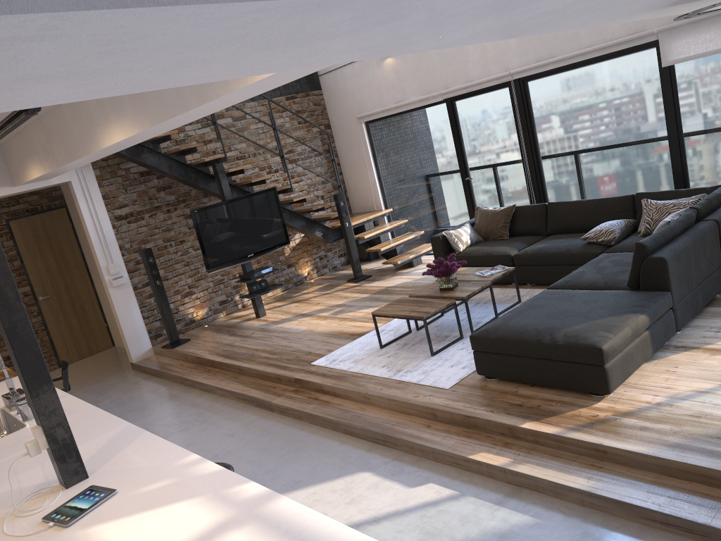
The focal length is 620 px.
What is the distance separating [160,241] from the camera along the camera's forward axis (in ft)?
25.5

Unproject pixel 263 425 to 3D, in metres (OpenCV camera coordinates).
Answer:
(-0.79, 1.19, 5.12)

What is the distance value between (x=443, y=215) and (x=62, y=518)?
6.82 m

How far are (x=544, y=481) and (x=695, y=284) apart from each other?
218 centimetres

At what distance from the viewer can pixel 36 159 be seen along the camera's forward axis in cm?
587

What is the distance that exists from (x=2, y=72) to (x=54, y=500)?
7.43 ft

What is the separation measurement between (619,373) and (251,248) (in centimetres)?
485

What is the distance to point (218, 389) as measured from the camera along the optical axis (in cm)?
600

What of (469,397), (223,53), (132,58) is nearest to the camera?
(132,58)

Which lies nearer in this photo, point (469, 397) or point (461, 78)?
point (469, 397)

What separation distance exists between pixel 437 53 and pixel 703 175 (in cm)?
340

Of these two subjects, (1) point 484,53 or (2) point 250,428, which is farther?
(1) point 484,53

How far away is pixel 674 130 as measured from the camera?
606cm

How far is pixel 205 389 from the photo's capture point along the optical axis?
6.24 metres

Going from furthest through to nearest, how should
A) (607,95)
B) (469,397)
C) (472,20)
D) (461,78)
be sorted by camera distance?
(461,78) > (607,95) > (469,397) > (472,20)

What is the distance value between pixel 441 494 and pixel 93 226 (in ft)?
17.9

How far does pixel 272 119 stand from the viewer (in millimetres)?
7706

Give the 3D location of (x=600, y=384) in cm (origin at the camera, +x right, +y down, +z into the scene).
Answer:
(143, 62, 374)

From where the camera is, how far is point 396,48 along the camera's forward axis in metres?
1.71

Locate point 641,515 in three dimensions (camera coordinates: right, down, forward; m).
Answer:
(1.32, 1.10, 2.93)

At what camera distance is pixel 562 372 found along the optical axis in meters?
3.91

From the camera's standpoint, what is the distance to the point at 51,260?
28.2ft

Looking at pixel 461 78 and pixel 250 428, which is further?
pixel 461 78
